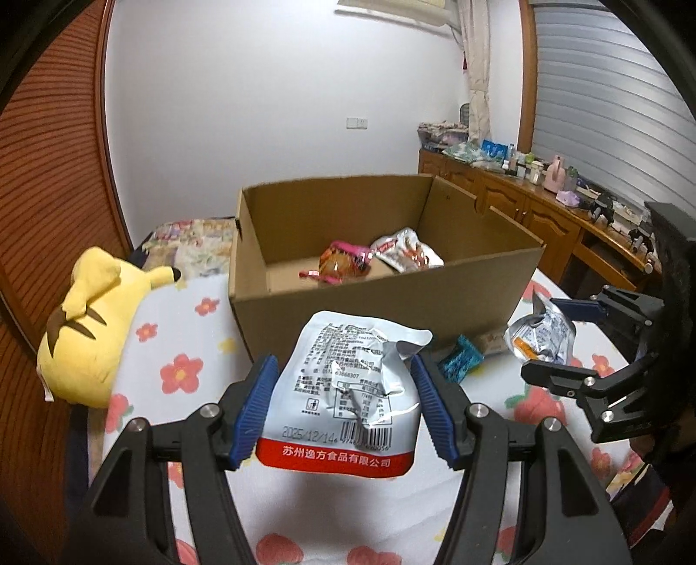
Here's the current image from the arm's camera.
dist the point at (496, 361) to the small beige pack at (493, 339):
0.025 m
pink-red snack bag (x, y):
(342, 263)
